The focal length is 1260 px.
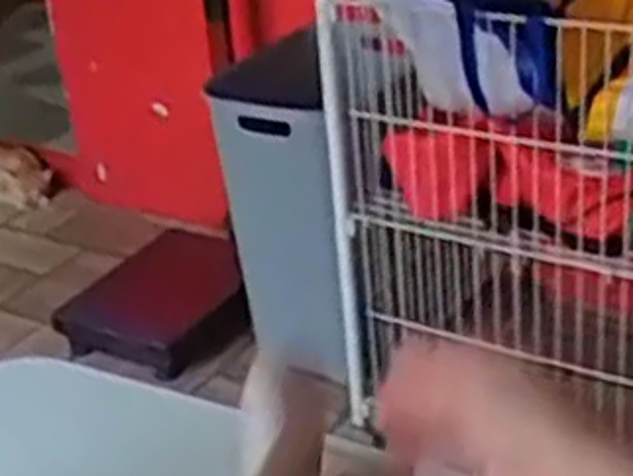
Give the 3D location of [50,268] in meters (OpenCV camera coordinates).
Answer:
(-0.603, 0.069, 2.833)

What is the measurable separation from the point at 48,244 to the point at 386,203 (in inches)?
49.74

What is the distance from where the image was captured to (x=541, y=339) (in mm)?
2232

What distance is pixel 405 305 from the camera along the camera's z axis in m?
2.085

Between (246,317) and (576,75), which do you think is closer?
(576,75)

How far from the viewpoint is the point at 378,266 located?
199.3 centimetres

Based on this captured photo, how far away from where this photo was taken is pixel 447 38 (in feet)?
5.398

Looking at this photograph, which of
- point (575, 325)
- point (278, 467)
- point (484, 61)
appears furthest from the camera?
point (575, 325)

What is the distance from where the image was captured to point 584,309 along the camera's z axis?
7.107 feet

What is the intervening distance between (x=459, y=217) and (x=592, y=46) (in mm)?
333

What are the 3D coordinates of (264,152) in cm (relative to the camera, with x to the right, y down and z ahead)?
(-8.7, -14.2, 210.3)

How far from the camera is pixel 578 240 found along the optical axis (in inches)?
68.77

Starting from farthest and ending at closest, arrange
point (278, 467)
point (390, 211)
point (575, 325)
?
1. point (575, 325)
2. point (390, 211)
3. point (278, 467)

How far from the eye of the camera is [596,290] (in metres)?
2.109

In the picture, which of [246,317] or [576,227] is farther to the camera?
[246,317]

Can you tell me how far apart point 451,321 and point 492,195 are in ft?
1.504

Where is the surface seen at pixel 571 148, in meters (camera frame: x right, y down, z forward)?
(0.336, -0.117, 1.682)

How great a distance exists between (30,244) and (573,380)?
4.917 feet

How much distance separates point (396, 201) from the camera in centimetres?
187.7

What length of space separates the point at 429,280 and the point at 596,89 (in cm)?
46.6

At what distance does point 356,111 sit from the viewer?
1.787 metres

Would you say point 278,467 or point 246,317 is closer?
point 278,467

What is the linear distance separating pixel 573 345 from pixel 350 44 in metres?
0.765
